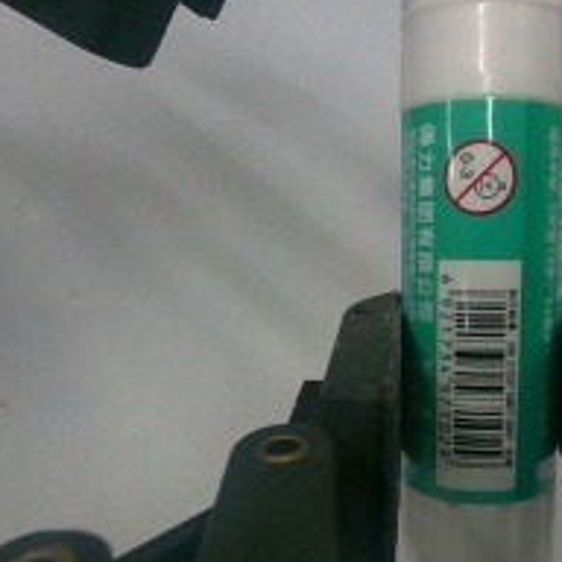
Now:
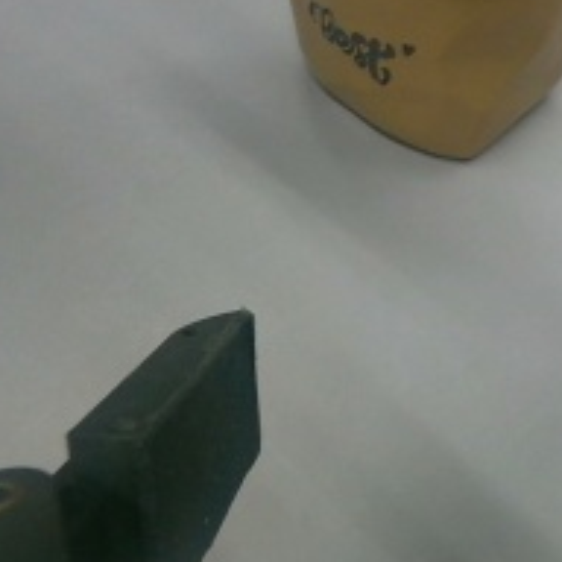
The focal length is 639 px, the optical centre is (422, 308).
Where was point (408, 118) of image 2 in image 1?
out of view
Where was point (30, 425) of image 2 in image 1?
hidden
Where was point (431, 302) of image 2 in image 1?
out of view
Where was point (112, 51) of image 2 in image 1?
[324, 160]
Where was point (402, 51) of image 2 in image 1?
out of view
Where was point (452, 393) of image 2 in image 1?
out of view
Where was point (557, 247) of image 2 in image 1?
out of view
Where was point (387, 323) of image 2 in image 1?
out of view
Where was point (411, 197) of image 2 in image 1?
out of view
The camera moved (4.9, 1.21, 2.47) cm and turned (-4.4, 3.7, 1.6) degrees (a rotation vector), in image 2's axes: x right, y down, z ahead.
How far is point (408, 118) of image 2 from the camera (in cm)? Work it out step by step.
Match in image 1: out of view, so can't triangulate
Depth ≈ 17.7 cm
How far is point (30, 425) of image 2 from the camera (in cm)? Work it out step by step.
Match in image 1: hidden, so can't triangulate
Depth ≈ 14.8 cm
